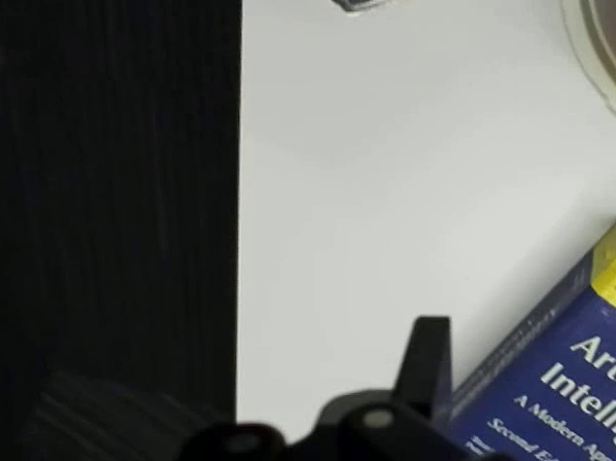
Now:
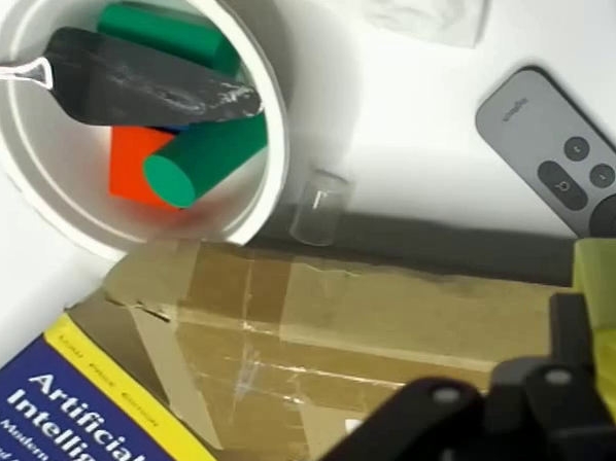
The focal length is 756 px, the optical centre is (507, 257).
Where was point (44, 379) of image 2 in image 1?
[589, 344]
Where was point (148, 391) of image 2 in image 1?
out of view
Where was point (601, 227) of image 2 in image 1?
out of view
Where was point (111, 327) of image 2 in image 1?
out of view
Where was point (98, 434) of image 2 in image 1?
out of view
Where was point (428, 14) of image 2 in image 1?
out of view
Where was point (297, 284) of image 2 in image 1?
out of view
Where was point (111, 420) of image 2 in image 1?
out of view
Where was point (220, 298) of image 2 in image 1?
out of view
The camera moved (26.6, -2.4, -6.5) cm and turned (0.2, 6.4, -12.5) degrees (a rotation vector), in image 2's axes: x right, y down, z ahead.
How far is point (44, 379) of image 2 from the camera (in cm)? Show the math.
Same point in image 1: (589, 344)
Lens distortion: small
With the camera's turn undone = (589, 344) rotated by (-0.2, -6.4, 12.5) degrees = (484, 353)
Shift in x = 484 - 44 = 440 px
Pixels from centre = 484 - 507 = -23 px
Depth = (focal length * move right - pixels from centre * move ahead) / shift = (756 * 26.6 - (-23) * (-6.5)) / 440 = (20109.6 - 149.5) / 440 = 19960.1 / 440 = 45.4 cm
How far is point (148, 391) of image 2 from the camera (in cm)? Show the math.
Same point in image 1: out of view, so can't triangulate
Estimated depth ~ 44.7 cm
